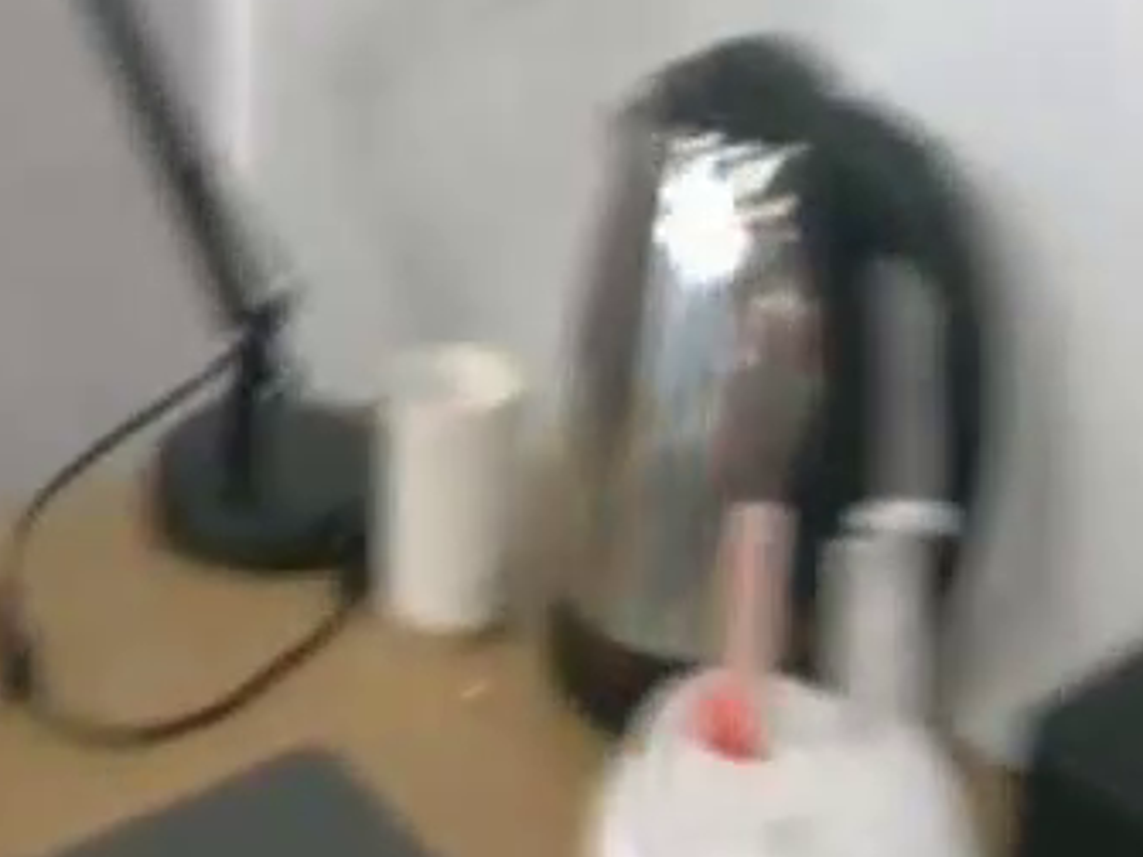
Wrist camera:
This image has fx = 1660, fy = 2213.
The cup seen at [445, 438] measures 6.9 cm across.
